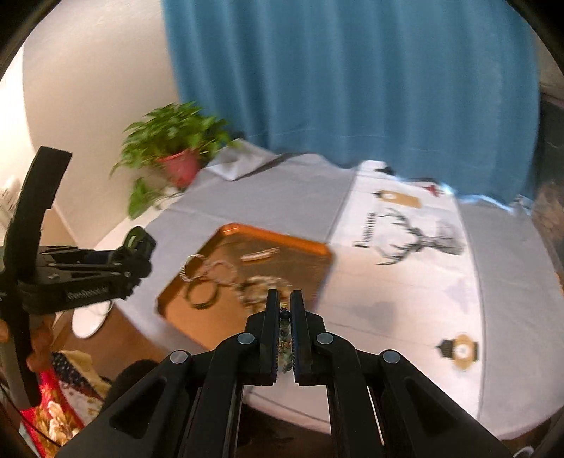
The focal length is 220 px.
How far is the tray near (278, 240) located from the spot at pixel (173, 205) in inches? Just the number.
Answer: 16.1
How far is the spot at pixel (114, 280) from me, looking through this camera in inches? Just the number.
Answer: 4.9
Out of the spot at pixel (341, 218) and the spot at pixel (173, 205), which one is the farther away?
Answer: spot at pixel (173, 205)
